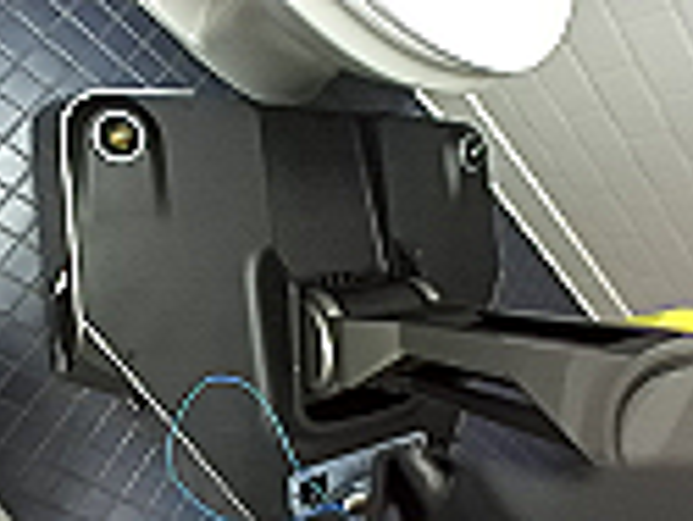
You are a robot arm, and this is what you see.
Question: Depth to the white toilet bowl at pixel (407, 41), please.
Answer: 20.5 inches

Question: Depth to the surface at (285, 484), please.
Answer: 23.4 inches

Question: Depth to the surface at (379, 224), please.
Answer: 29.5 inches

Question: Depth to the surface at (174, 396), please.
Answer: 20.5 inches

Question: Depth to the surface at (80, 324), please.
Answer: 18.6 inches

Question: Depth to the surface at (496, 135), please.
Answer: 44.7 inches

